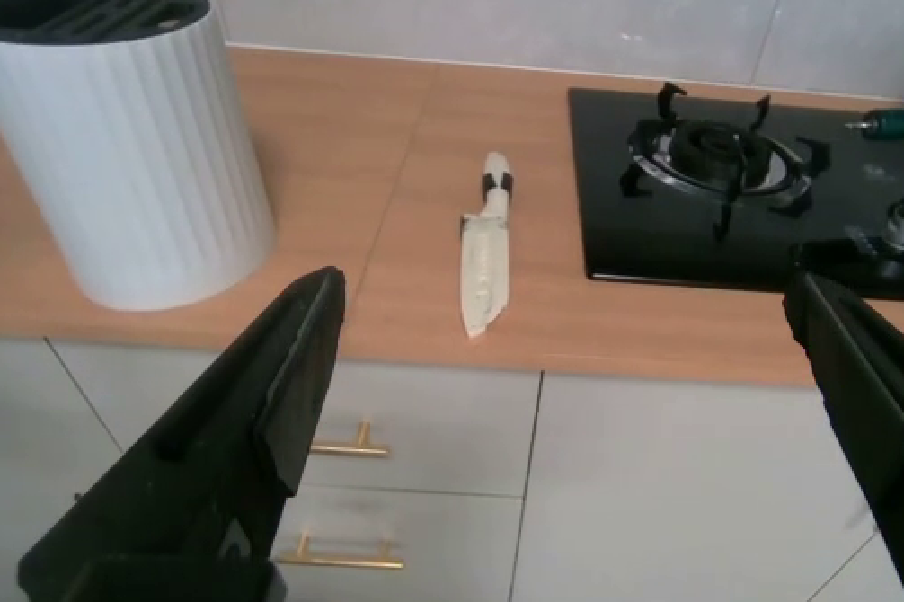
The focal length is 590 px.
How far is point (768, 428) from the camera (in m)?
0.59
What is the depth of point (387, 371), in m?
0.51
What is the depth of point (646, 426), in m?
0.59
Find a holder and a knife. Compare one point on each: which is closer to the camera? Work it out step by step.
Holder: at (115, 141), depth ≈ 36.7 cm
Knife: at (486, 263), depth ≈ 51.6 cm
Comparison: 36.7 < 51.6
Closer: holder
